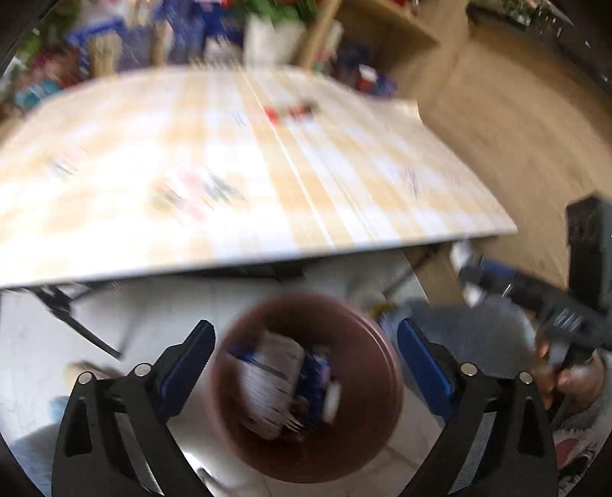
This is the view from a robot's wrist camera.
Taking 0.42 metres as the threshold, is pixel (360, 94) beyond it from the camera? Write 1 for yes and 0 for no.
1
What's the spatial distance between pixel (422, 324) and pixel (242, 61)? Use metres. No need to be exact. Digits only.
0.95
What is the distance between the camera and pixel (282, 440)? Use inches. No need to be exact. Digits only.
13
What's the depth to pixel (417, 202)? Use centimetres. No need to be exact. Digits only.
27
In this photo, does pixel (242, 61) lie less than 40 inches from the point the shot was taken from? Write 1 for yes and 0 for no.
1
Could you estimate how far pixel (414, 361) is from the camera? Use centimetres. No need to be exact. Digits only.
9
